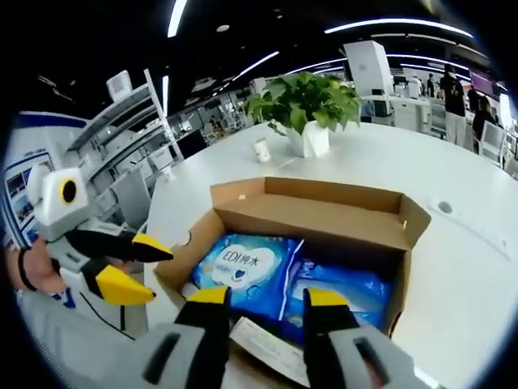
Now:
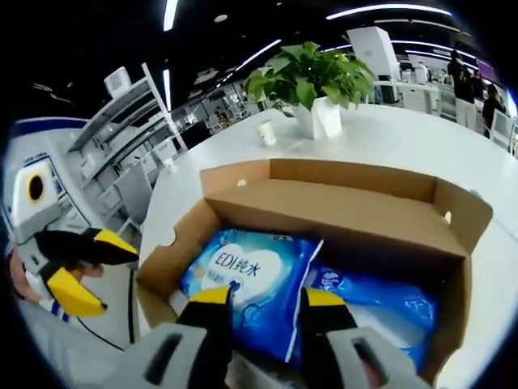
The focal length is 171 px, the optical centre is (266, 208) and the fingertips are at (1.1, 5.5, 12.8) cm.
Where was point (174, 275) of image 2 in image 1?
[186, 270]
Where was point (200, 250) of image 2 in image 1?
[208, 250]
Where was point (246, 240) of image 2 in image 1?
[247, 241]
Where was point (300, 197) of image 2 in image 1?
[290, 210]
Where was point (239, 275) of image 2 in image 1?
[243, 266]
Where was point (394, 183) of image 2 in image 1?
[367, 199]
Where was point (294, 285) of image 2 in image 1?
[283, 270]
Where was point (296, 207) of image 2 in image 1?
[286, 216]
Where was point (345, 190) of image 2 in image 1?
[326, 205]
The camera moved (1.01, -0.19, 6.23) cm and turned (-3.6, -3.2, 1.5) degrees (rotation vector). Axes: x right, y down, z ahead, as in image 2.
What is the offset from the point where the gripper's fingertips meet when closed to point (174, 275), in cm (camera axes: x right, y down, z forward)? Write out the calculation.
Match in image 1: (186, 270)
Lens distortion: too large to triangulate
Estimated depth ≈ 19.4 cm
Right of the camera ≈ -12.4 cm
Down from the camera ≈ 9.1 cm
From the fingertips = (right, down, depth) - fingertips = (-12.4, 9.1, 19.4) - (1.1, 5.5, 12.8) = (-13.5, 3.6, 6.6) cm
Between the fingers? no
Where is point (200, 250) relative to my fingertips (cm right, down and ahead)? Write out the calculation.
Match in image 1: (208, 250)
Lens distortion: too large to triangulate
Estimated depth ≈ 22.6 cm
Right of the camera ≈ -9.4 cm
Down from the camera ≈ 5.9 cm
From the fingertips = (right, down, depth) - fingertips = (-9.4, 5.9, 22.6) - (1.1, 5.5, 12.8) = (-10.5, 0.4, 9.8) cm
Between the fingers? no
